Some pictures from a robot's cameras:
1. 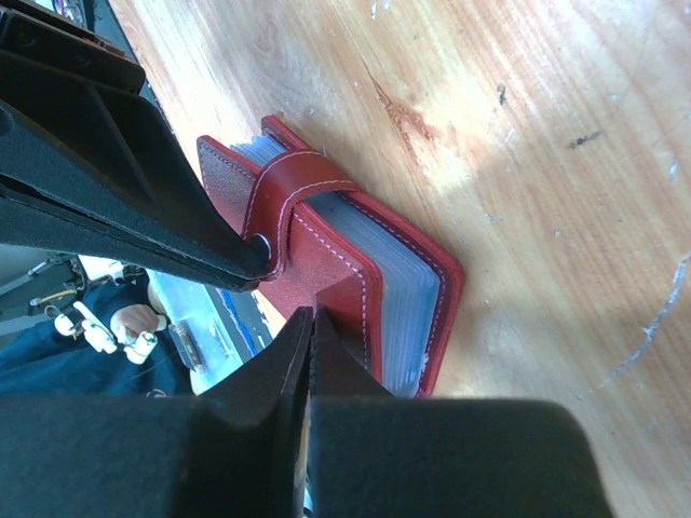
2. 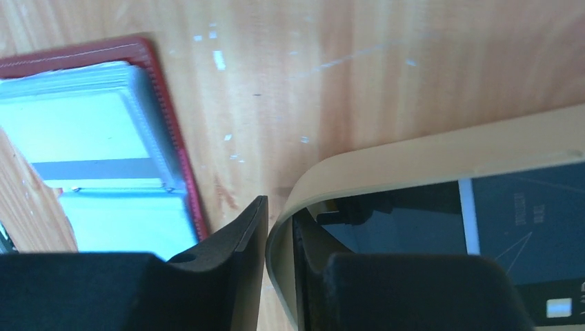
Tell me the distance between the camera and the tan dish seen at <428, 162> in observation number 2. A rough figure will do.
About 10 centimeters from the camera.

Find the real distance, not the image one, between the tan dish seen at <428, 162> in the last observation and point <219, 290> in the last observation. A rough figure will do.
Roughly 8 centimeters.

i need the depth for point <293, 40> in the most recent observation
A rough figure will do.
Looks like 13 centimeters.

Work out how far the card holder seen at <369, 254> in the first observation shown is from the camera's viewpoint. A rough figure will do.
Roughly 12 centimeters.

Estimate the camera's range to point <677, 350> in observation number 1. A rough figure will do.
Depth: 8 centimeters.

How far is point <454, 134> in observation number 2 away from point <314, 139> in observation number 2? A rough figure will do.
Close to 6 centimeters.

